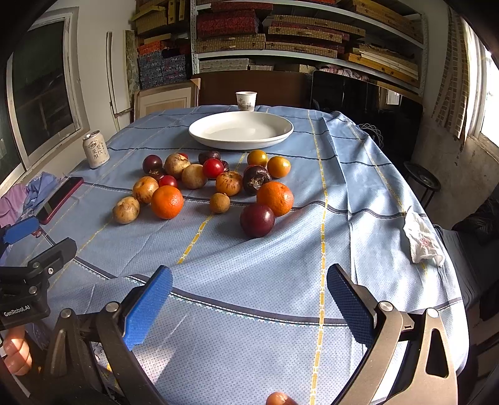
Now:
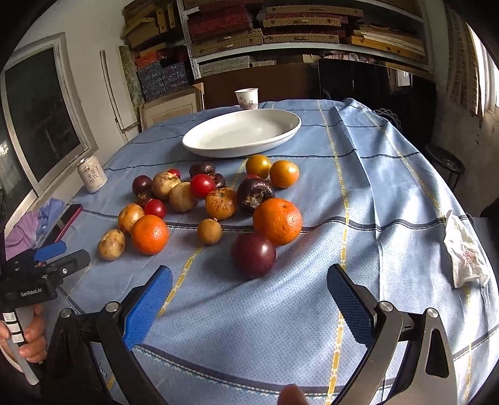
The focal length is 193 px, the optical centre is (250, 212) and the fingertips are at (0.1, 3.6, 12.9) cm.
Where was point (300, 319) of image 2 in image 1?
[293, 267]
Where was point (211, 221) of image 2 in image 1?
[222, 195]
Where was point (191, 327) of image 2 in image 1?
[207, 271]
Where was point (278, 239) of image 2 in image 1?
[276, 209]
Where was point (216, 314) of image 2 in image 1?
[229, 261]
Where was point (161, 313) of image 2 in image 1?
[180, 261]
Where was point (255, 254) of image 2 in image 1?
[260, 218]
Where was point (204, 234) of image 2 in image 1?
[217, 204]
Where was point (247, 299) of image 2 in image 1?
[252, 251]
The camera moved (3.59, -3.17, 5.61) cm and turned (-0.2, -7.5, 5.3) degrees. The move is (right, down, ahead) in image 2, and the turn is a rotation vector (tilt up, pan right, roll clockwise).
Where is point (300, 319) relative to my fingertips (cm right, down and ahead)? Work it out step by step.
In image 1: (293, 267)
Lens distortion: too large to triangulate
Estimated depth ≈ 12.9 cm
Right of the camera ≈ 3.8 cm
Down from the camera ≈ 8.2 cm
From the fingertips = (right, down, depth) − fingertips = (3.8, 8.2, 12.9) − (0.1, 3.6, 12.9) = (3.7, 4.6, 0.0) cm
If I closed now, would that point be between the fingertips? no
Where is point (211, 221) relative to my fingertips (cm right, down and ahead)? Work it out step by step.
In image 1: (222, 195)
Lens distortion: small
Without the rotation = (222, 195) rotated by (0.2, 7.5, -5.3) degrees = (246, 196)
Parallax in x = 246 − 211 = 35 px
Pixels from centre = 246 − 250 = -4 px
Depth = (focal length × move right − pixels from centre × move ahead) / parallax = (193 × 3.59 − (-4) × 5.61) / 35 = (692.87 − (-22.44)) / 35 = 715.31 / 35 = 20.4 cm
Right of the camera = (x − centre x) × depth / focal length = (211 − 250) × 20.4 / 193 = -4.1 cm
Down from the camera = (y − centre y) × depth / focal length = (221 − 212) × 20.4 / 193 = 1.0 cm
From the fingertips = (right, down, depth) − fingertips = (-4.1, 1.0, 20.4) − (0.1, 3.6, 12.9) = (-4.2, -2.6, 7.5) cm
If I closed now, would that point be between the fingertips? no
